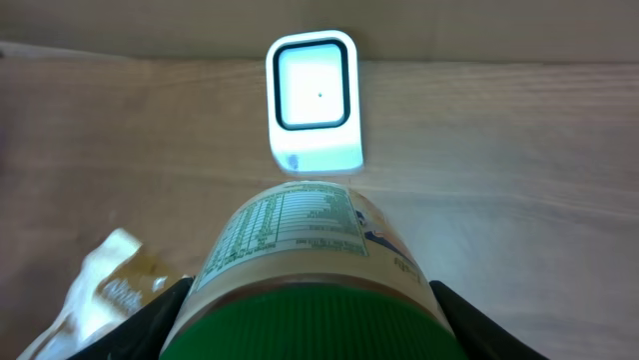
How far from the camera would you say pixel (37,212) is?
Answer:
Approximately 0.430 m.
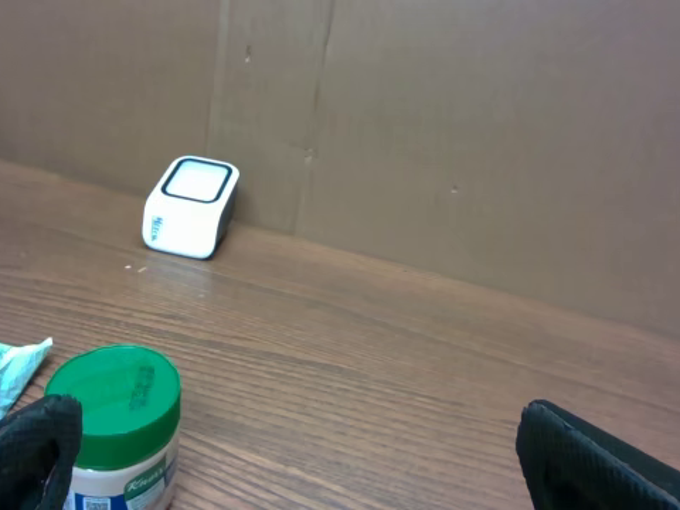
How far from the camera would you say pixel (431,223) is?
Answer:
Approximately 0.620 m.
